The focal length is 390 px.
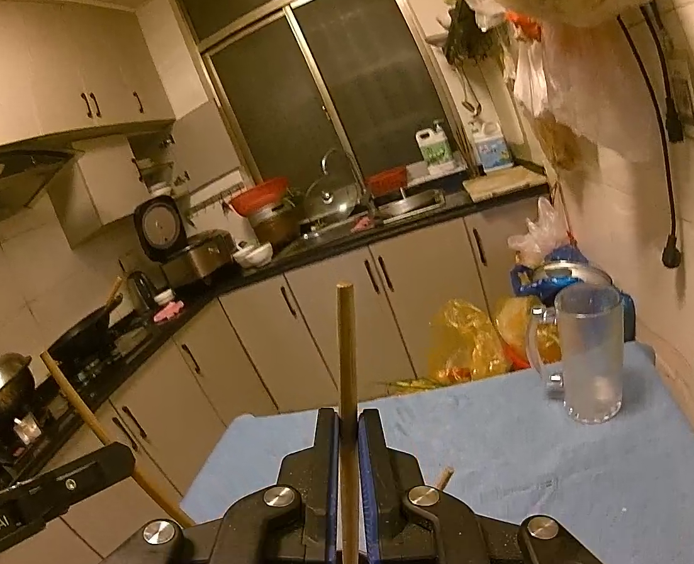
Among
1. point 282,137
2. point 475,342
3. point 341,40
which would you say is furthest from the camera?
point 282,137

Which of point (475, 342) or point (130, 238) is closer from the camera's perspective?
point (475, 342)

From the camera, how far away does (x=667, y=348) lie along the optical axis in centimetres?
54.0

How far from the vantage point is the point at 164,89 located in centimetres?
183.0

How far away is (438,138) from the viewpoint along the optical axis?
67.63 inches

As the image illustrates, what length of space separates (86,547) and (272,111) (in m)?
2.040

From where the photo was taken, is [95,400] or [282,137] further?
[282,137]

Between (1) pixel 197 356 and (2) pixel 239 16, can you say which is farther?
(2) pixel 239 16

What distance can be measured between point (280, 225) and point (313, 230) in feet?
0.680

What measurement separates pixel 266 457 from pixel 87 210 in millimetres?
1423

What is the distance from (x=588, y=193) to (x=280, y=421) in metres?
0.881

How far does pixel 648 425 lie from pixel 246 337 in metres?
1.585

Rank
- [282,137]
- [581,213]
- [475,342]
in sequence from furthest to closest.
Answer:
[282,137] > [581,213] > [475,342]

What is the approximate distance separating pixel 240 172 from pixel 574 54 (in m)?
1.788

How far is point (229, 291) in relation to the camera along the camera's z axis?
160.6 cm

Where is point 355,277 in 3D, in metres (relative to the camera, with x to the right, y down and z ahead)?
(0.031, -0.018, 1.471)

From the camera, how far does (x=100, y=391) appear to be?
0.959 meters

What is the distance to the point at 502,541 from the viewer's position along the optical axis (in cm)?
6.2

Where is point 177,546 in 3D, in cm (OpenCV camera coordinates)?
(-3.4, 5.2, 5.8)

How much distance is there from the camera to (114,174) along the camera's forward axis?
4.884 ft

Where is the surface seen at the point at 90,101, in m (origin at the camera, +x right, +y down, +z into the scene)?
(-1.118, -0.837, 1.303)

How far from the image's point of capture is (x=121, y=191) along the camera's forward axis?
151.7 centimetres

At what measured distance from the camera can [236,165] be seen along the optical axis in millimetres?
1938
